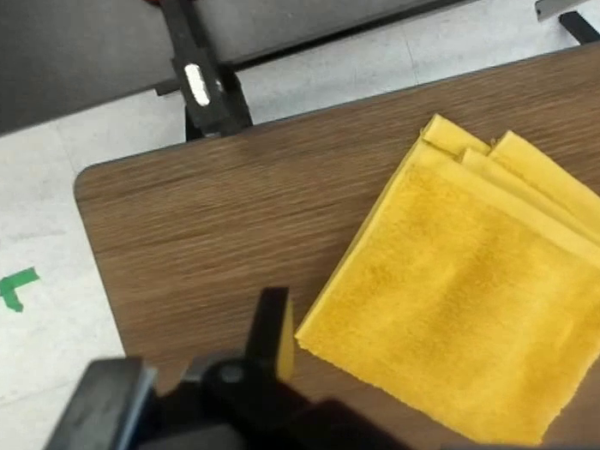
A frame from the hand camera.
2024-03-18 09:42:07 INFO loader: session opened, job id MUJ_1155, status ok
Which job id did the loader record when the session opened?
The job id recorded was MUJ_1155.
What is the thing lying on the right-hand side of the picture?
It's a folded cloth that looks like a towel.
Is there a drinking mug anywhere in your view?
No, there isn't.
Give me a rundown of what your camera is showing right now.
I'm looking down at a wood-grain tabletop with a folded yellow cloth on it. Dark gripper parts show at the bottom, and a dark grey surface with a black bracket-like piece is at the top. Pale flooring is visible around the table, with a bit of green on it at the left.
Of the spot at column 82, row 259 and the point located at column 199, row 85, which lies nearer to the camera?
the point located at column 199, row 85
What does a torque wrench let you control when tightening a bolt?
How much torque is applied.
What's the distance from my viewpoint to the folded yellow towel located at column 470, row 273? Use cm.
41.1 centimeters
